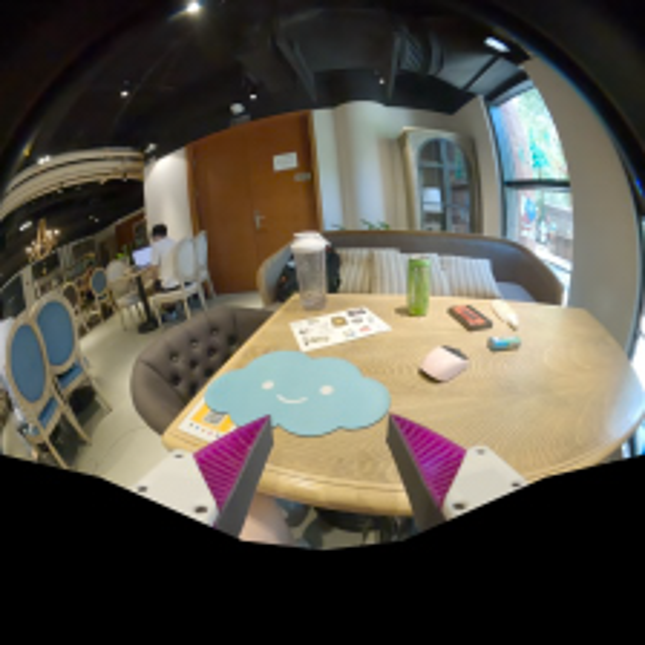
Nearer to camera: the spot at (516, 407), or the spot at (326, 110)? the spot at (516, 407)
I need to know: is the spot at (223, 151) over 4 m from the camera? no
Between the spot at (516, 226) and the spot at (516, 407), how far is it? 2.42 m
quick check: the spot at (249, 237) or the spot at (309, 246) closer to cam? the spot at (309, 246)
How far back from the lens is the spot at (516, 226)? 1.76 m
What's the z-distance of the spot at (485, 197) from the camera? 2.03 m
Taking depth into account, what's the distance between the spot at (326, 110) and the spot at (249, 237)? 2.01 m
